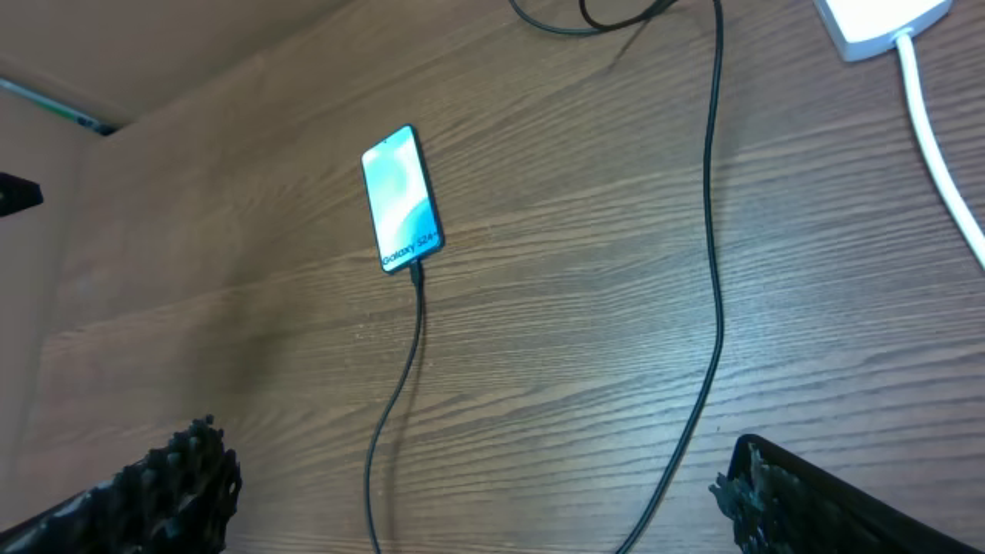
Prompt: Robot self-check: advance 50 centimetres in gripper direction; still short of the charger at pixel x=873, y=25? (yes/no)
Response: no

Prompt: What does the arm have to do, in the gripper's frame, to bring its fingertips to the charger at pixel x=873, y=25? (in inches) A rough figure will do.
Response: right: 10 inches, then up: 3 inches, then forward: 12 inches

